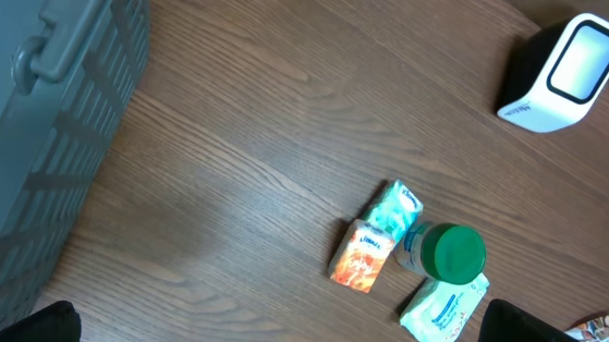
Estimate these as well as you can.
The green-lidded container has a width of 6.2 cm.
